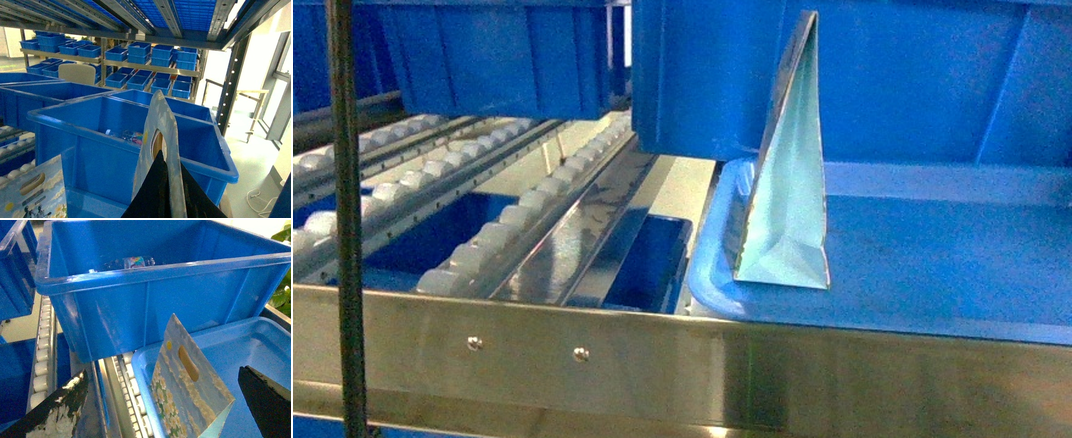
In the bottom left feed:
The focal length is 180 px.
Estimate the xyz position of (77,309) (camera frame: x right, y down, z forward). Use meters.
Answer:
(-0.097, -0.032, 0.243)

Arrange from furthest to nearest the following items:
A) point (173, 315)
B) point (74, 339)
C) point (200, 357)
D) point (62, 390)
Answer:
point (74, 339)
point (173, 315)
point (200, 357)
point (62, 390)

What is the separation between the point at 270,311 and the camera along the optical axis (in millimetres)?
452

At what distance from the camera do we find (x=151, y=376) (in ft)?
1.085

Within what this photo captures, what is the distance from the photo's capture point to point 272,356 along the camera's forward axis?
38.0 cm

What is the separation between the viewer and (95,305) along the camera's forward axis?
0.249 metres

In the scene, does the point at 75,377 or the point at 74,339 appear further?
the point at 74,339

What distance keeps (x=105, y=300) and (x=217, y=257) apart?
17.18 inches

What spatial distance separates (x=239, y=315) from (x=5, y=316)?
558mm

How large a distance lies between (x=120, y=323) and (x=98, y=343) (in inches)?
2.08

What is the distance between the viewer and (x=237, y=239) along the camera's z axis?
473 mm

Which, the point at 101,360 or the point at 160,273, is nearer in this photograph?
the point at 160,273

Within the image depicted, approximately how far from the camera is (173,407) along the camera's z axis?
0.234 m

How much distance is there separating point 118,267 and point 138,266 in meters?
0.062

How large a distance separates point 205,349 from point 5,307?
0.474m

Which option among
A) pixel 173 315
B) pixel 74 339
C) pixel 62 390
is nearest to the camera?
pixel 62 390

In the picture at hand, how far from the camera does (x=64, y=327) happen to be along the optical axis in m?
0.259

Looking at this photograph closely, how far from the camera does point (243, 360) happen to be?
1.219 ft

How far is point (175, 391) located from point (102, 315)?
146mm

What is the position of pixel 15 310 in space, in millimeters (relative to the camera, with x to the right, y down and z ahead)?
(-332, -57, 448)

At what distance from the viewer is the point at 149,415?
0.254 metres

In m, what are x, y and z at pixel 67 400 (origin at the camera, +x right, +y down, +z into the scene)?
(-0.035, 0.029, 0.077)

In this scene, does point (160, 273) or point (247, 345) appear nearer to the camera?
point (160, 273)
